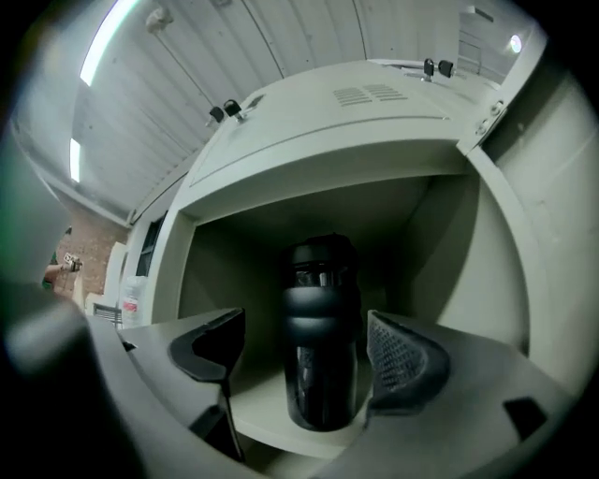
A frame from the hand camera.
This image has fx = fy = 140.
Between the surface at [302, 249] and the surface at [176, 180], the one lying at greater depth is the surface at [176, 180].
Between the surface at [381, 349] and the surface at [303, 118], the one lying at greater depth is the surface at [303, 118].
Between the surface at [211, 278] and the surface at [367, 171], the one lying at greater depth is the surface at [211, 278].
